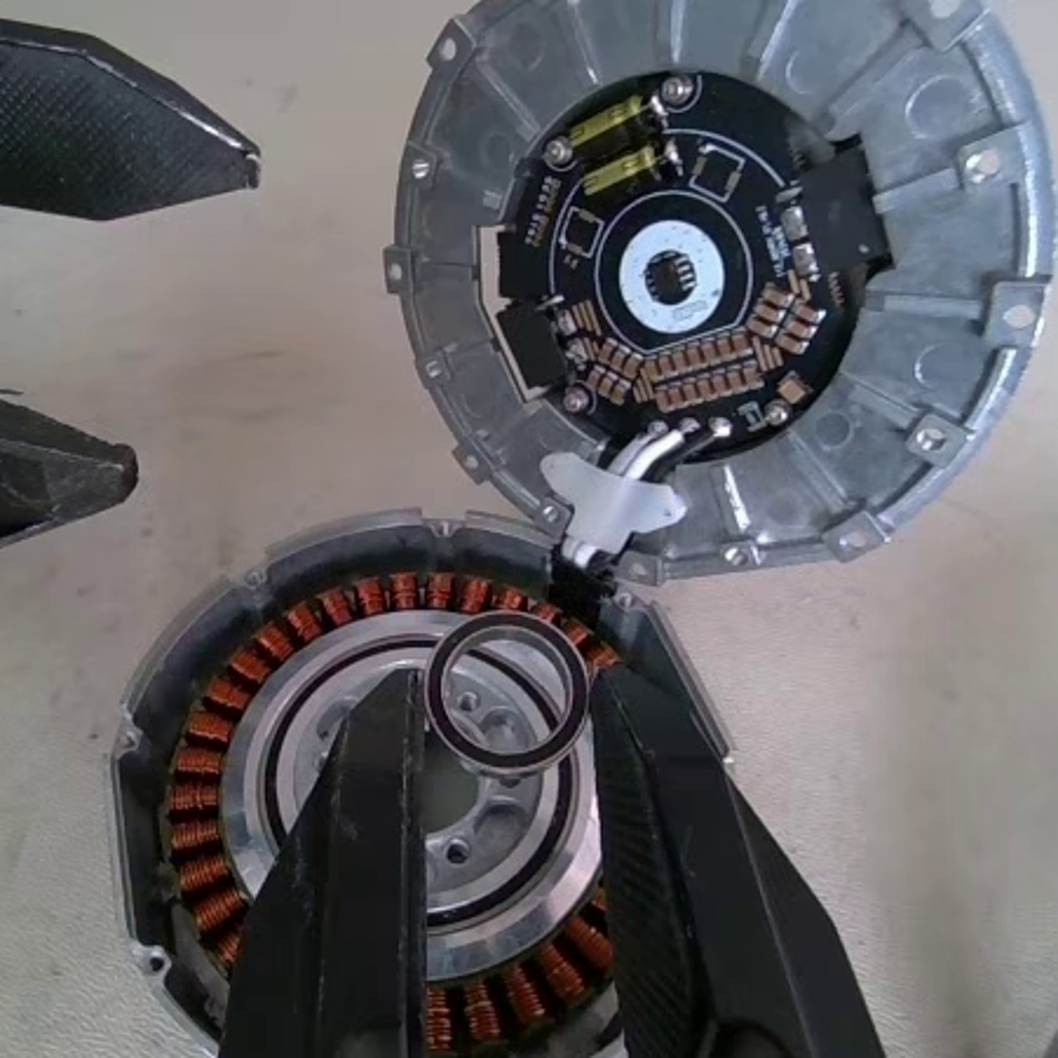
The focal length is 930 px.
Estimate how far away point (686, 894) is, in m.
0.067
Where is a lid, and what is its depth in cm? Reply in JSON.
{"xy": [721, 256], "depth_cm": 10.3}
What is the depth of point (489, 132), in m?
0.110
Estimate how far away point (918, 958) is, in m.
0.130
